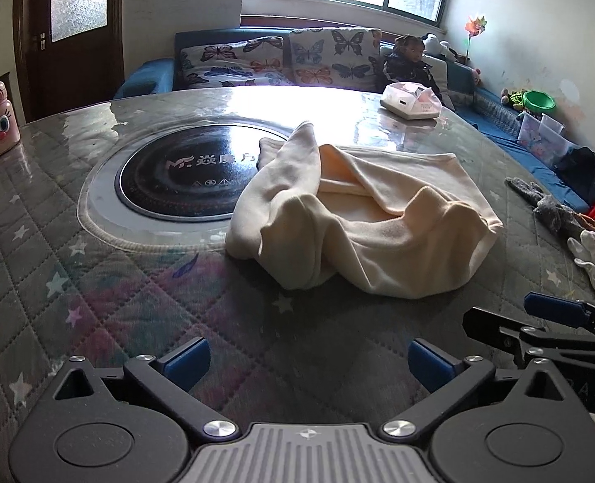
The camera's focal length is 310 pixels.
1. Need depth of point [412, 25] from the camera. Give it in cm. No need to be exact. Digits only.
233
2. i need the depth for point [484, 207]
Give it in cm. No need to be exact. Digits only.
33
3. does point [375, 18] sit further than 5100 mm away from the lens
nope
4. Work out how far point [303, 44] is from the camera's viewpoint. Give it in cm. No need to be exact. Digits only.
162
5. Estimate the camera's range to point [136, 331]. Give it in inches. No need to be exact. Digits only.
7
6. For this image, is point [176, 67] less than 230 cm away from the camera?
yep
